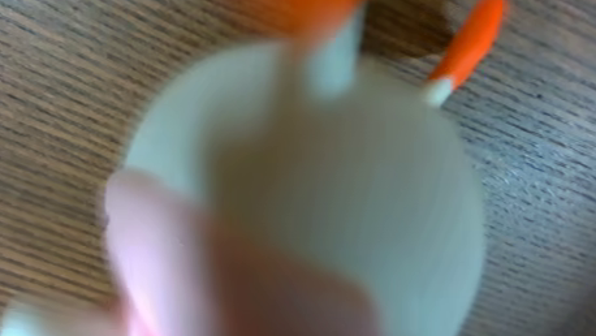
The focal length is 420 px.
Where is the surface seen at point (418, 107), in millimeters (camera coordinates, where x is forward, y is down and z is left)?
(87, -12, -24)

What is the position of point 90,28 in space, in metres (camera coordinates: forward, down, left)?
(0.072, -0.025, 0.037)

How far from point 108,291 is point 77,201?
2.3 centimetres

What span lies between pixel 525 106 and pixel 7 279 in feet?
0.392

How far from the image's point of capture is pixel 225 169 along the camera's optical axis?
0.246 feet

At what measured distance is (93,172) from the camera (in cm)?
8.2

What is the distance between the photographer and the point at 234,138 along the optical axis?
0.075m

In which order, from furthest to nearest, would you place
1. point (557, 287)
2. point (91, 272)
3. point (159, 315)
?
1. point (557, 287)
2. point (91, 272)
3. point (159, 315)

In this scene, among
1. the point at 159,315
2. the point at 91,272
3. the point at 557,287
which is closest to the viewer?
the point at 159,315

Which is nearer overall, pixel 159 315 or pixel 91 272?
pixel 159 315

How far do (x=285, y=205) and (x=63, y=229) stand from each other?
49 millimetres

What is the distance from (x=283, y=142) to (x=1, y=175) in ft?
0.186

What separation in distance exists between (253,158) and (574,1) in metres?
0.072

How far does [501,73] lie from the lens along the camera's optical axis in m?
0.092

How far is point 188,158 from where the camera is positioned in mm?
75

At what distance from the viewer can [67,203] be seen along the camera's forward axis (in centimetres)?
8.4

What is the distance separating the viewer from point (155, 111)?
0.258 ft

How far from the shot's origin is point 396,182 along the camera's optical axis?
0.269ft

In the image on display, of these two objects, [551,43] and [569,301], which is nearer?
[551,43]

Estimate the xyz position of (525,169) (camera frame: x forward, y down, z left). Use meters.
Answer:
(0.102, 0.000, -0.052)

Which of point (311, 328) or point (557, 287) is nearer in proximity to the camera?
point (311, 328)

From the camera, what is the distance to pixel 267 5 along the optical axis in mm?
76

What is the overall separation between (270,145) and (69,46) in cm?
4.1
